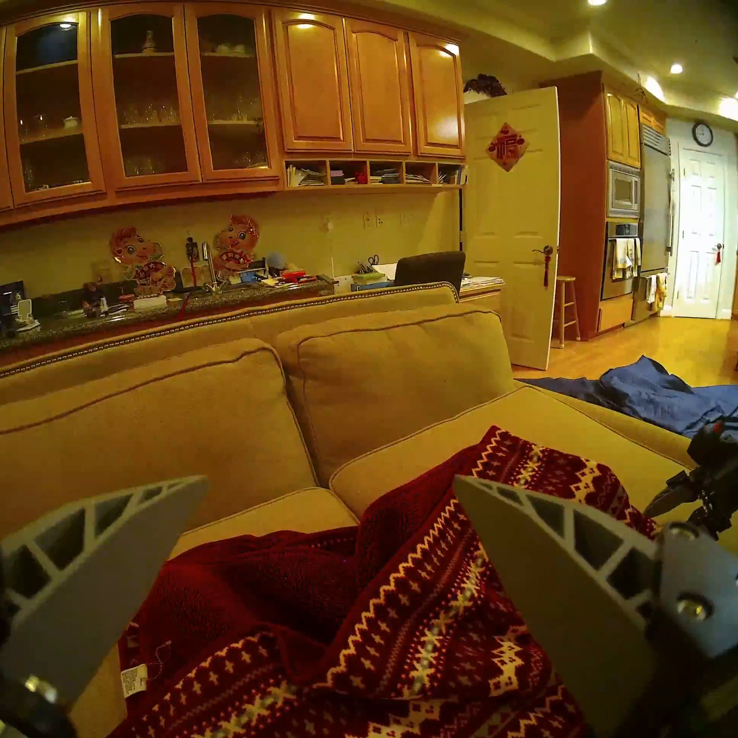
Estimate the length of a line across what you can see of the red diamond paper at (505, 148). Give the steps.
True size ≈ 25.5 cm
Opposite edges: (495, 161), (519, 132)
Size in the image = √((519 − 495)² + (161 − 132)²) = 38 px
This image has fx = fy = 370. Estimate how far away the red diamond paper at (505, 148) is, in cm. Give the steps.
Distance from the camera = focal length × true size ÷ size in the image = 370 × 25.5 ÷ 38 = 248.3 cm
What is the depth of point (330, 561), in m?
0.404
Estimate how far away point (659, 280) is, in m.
3.545
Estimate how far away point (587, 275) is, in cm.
304.6
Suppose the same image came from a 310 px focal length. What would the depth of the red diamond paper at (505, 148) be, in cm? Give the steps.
Distance from the camera = focal length × true size ÷ size in the image = 310 × 25.5 ÷ 38 = 208.0 cm
